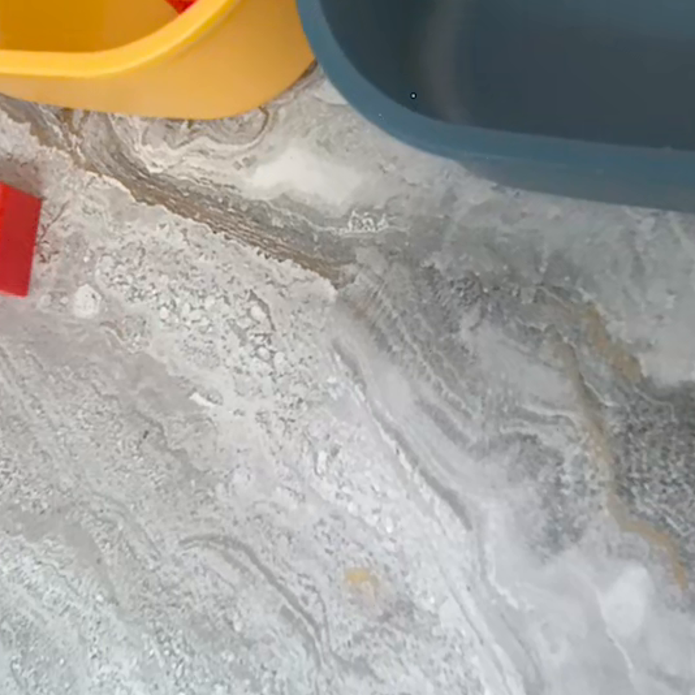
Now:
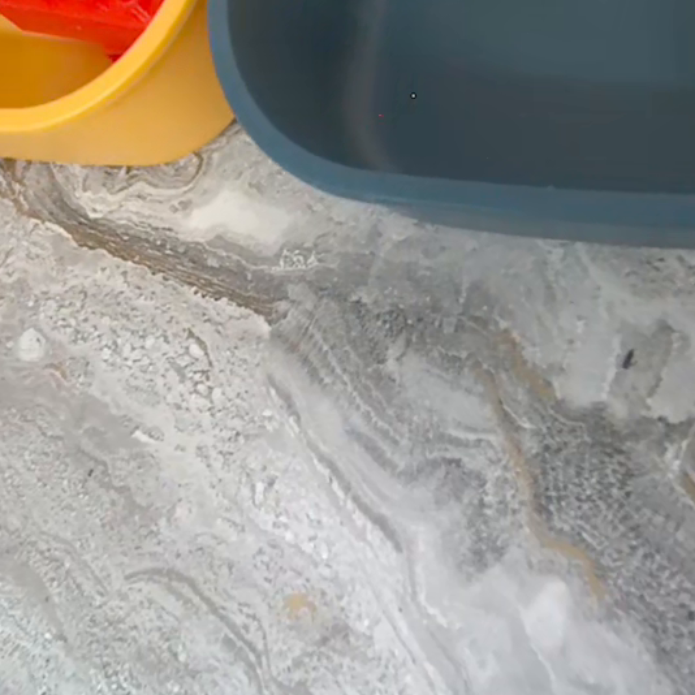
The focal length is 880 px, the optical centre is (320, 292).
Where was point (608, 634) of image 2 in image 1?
[691, 624]
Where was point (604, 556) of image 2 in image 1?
[689, 543]
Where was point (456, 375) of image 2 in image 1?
[534, 348]
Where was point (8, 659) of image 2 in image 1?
[58, 619]
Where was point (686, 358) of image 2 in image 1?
out of view
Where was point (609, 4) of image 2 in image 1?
out of view
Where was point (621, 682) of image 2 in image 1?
out of view
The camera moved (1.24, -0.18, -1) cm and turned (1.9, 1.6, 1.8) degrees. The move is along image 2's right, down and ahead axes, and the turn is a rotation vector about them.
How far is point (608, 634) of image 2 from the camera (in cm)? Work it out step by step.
In image 1: (691, 624)
Lens distortion: small, but non-square pixels can throw off triangulation
Estimated depth ≈ 21.0 cm
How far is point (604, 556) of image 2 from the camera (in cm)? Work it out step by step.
In image 1: (689, 543)
Lens distortion: small, but non-square pixels can throw off triangulation
Estimated depth ≈ 21.3 cm
